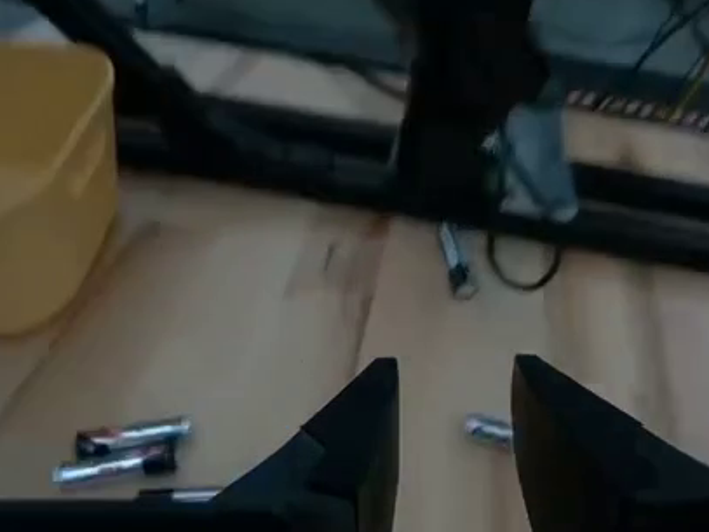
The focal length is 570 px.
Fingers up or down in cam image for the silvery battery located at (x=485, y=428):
Down.
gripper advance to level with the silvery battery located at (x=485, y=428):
11.1 cm.
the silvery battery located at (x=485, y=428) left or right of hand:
Right.
